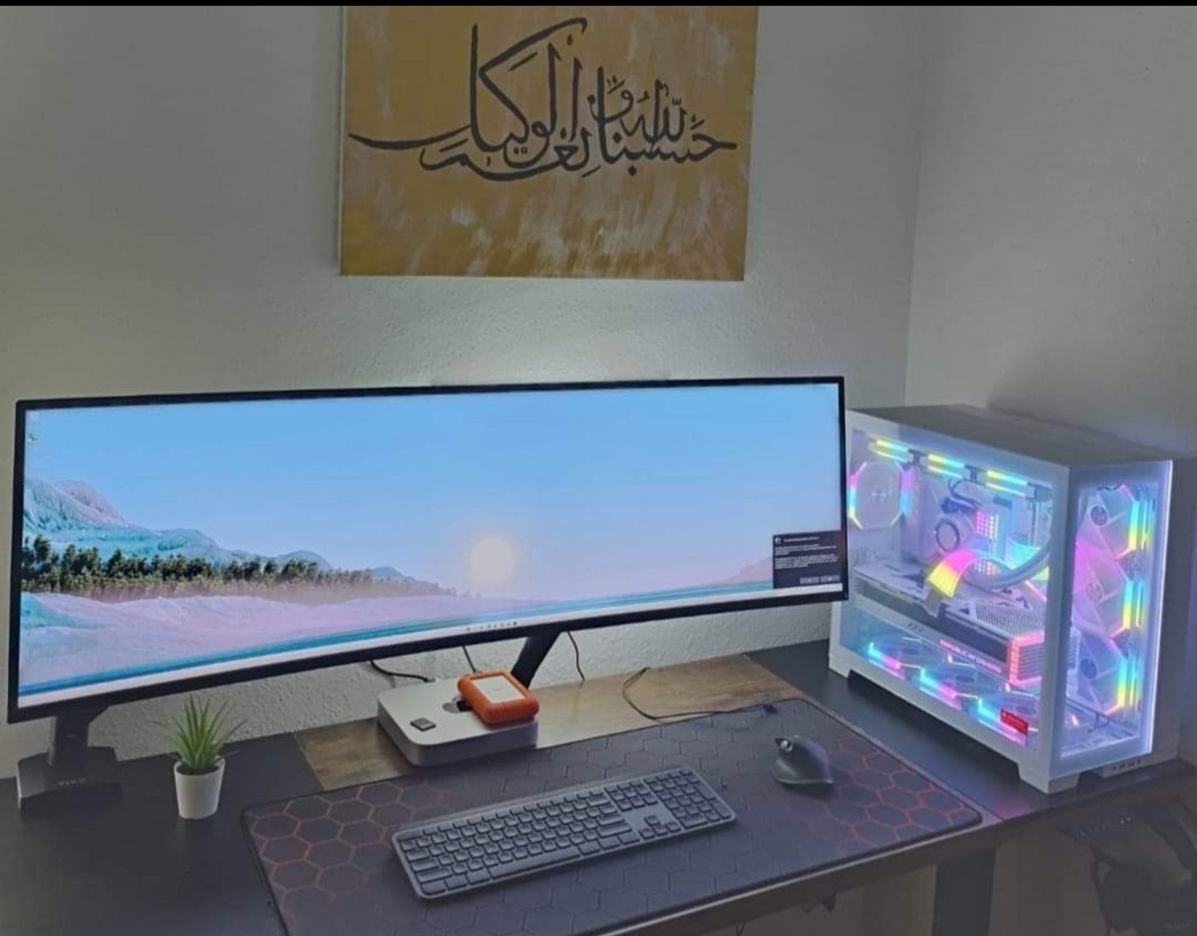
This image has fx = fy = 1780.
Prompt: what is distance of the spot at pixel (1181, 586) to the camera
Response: 98.9in

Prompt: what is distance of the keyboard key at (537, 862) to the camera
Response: 86.8in

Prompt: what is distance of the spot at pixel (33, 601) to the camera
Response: 87.9in

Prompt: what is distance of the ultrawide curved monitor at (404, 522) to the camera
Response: 96.6in

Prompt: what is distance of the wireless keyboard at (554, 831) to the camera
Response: 89.1in

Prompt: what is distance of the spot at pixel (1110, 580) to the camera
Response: 99.9in

